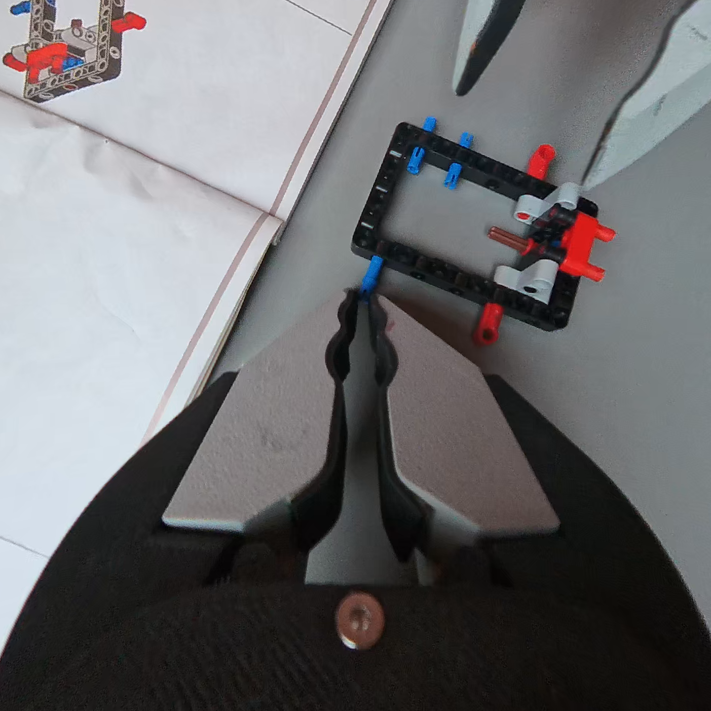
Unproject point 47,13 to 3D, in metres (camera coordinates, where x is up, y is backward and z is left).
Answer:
(0.123, -0.143, 0.110)

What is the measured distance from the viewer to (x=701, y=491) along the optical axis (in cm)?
16.6

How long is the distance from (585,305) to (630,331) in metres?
0.02

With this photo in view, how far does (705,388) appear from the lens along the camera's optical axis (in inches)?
6.74

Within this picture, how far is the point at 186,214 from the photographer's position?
13.7 cm

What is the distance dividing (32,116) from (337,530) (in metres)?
0.17

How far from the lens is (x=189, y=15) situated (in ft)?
0.49

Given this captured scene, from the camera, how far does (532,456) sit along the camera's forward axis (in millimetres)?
76

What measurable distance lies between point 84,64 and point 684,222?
0.828 ft

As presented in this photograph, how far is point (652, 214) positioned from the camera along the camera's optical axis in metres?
0.18

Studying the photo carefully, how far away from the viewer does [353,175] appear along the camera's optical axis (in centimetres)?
15.9

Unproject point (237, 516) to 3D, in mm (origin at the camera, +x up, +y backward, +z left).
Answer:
(-25, -67, 19)

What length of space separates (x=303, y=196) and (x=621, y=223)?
0.14 m

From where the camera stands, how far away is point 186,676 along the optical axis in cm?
4.8

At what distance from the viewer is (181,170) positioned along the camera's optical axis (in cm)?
14.5

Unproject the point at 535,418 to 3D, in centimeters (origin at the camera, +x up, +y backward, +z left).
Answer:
(-1.2, -8.4, -3.7)

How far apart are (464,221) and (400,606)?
14.6 cm
